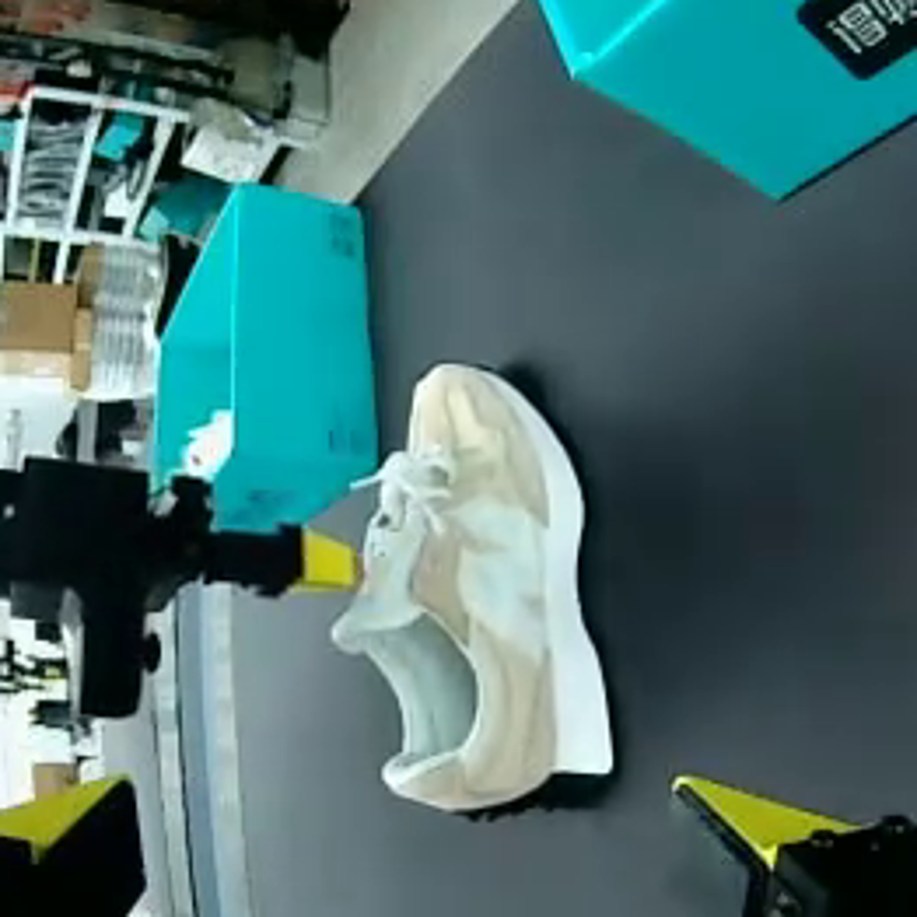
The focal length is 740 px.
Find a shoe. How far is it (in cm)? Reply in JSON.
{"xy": [463, 614], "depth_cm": 38.3}
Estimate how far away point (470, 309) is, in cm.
54.8
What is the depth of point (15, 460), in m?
3.96
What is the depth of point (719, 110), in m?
0.25
